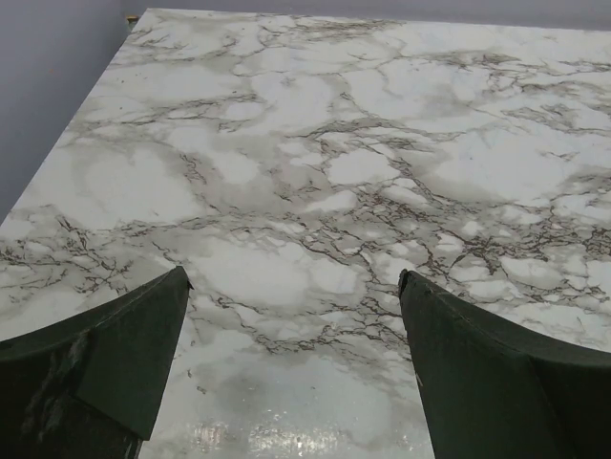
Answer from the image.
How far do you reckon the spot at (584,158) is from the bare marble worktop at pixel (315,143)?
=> Approx. 23.1 cm.
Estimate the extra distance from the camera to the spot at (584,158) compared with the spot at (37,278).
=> Approx. 6.6 cm.
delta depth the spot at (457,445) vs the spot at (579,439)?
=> Approx. 3.7 cm.
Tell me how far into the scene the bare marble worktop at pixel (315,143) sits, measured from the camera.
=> Approx. 32.4 cm.
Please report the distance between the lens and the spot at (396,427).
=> Approx. 20.1 cm.
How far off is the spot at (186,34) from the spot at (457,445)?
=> Approx. 47.0 cm.
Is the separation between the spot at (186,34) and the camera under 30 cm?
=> No.
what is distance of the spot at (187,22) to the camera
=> Approx. 44.1 cm.
